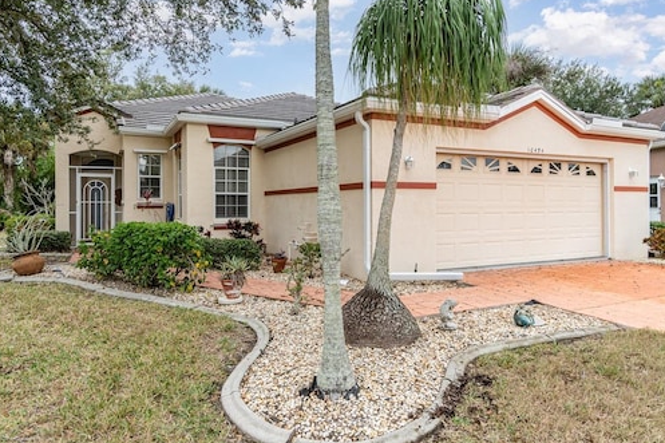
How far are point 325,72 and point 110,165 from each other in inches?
528

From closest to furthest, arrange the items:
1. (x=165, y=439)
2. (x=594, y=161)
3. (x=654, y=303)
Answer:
(x=165, y=439)
(x=654, y=303)
(x=594, y=161)

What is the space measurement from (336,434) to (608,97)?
28.4 metres

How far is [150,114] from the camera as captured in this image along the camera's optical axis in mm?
14300

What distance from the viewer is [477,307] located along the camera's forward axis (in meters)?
6.33

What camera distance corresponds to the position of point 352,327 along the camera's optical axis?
4771 millimetres

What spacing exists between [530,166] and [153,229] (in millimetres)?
8395

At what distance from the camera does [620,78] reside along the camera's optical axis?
25647 mm

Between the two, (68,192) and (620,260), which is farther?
(68,192)

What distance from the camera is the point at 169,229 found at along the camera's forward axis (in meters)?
7.00

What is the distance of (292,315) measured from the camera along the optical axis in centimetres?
593

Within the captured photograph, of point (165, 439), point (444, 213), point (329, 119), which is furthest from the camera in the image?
point (444, 213)

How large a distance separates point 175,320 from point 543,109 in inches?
362

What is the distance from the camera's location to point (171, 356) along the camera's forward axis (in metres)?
4.36

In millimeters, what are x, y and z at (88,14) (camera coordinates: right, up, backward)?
(-4958, 4209, -8941)

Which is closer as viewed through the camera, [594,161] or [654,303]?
[654,303]

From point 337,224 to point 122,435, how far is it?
2198 mm

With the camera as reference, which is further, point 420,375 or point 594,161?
point 594,161

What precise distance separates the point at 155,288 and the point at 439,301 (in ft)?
15.2

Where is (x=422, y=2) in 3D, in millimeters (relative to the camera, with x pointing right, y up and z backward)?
(953, 2332, -4728)

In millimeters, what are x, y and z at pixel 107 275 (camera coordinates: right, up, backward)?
(-4006, -959, -7678)

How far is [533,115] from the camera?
10.1 metres

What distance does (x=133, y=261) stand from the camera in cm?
709
